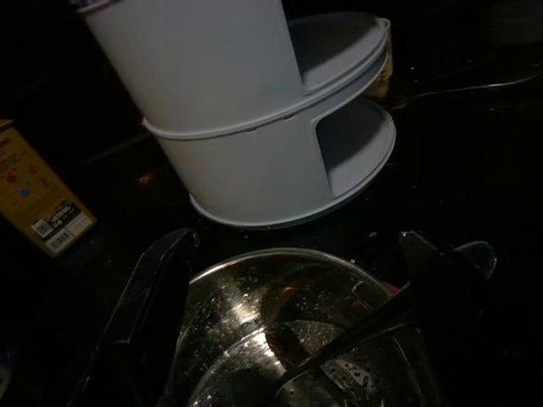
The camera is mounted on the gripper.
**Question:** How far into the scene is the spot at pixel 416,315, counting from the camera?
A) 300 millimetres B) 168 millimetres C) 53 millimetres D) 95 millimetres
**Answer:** D) 95 millimetres

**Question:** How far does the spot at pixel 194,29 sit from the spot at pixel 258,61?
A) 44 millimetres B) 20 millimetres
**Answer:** A) 44 millimetres

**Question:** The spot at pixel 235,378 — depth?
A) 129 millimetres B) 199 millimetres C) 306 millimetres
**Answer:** B) 199 millimetres

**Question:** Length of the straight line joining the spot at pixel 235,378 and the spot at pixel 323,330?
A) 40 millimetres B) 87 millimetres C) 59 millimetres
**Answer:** C) 59 millimetres

